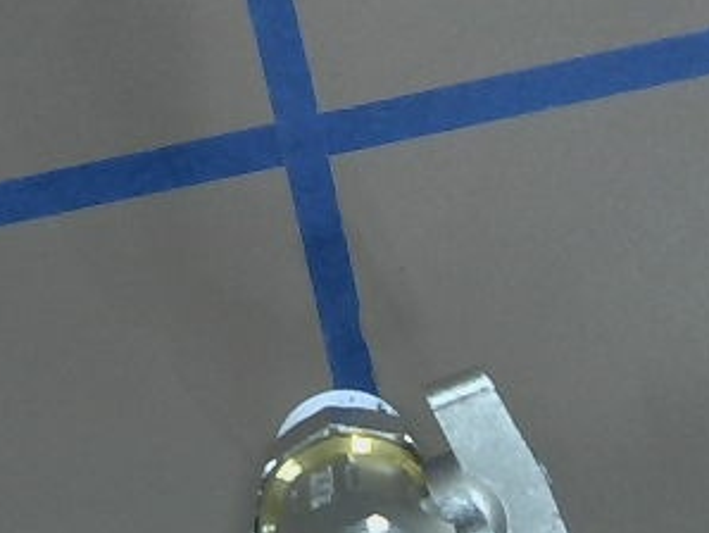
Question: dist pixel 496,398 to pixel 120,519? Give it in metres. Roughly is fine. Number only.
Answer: 0.11

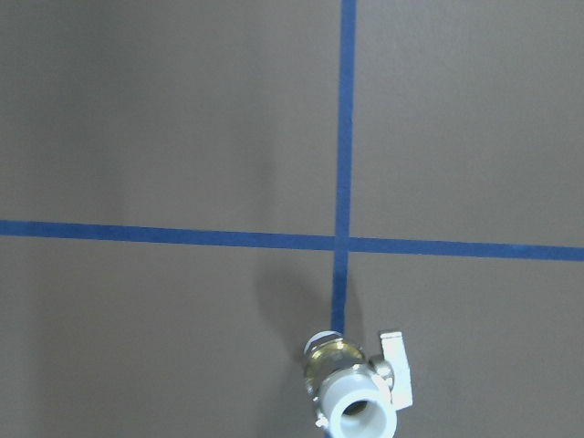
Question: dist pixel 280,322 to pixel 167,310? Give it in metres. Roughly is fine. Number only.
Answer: 0.08

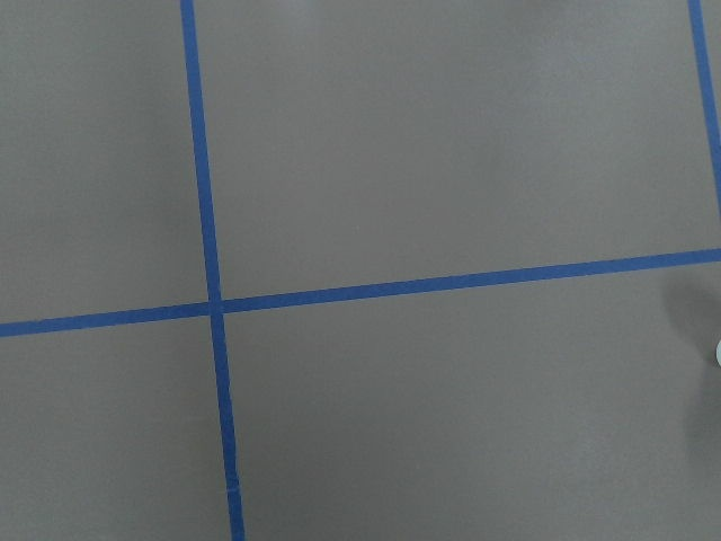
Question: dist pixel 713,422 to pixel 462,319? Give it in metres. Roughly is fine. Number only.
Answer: 0.21

